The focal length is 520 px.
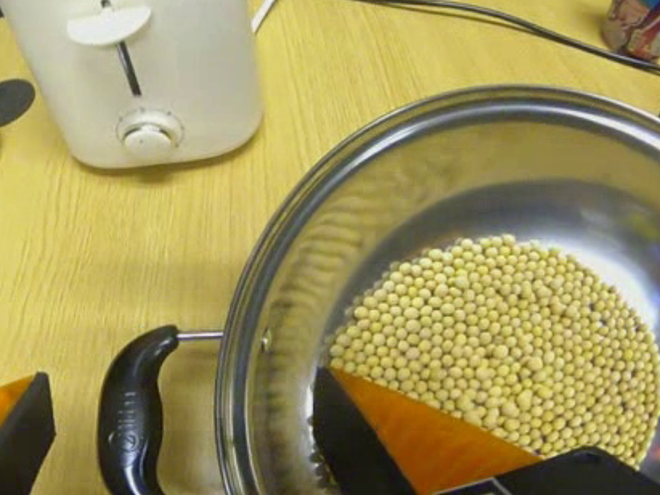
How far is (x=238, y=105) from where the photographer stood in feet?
0.820

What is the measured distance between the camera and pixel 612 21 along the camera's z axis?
354 mm

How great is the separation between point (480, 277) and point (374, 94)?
156 mm

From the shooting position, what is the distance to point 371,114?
0.310 meters

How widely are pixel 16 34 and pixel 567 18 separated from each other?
44.0cm

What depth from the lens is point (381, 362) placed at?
0.217 metres

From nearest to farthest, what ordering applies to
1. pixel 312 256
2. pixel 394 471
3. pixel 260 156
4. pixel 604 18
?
1. pixel 394 471
2. pixel 312 256
3. pixel 260 156
4. pixel 604 18

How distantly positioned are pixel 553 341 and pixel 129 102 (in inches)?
9.53

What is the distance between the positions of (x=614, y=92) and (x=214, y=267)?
1.063 ft

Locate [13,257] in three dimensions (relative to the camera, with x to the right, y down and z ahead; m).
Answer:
(-0.163, 0.011, 0.232)

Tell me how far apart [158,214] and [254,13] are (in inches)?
8.73

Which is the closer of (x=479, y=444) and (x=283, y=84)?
(x=479, y=444)

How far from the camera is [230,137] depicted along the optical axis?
0.868 ft

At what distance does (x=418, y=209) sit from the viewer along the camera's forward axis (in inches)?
9.08

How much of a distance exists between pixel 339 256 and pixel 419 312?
5.4 cm

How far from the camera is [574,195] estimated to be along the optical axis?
239 millimetres

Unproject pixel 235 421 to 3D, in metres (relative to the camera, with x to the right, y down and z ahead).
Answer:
(-0.023, 0.055, 0.134)

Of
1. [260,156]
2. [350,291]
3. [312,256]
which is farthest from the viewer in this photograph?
[260,156]

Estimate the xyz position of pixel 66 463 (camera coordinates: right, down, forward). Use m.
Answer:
(-0.102, 0.110, 0.182)

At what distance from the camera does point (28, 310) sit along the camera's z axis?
0.218 meters

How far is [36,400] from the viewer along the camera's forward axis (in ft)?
0.403

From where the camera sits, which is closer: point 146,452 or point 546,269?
point 146,452

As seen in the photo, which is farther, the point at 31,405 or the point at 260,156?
the point at 260,156
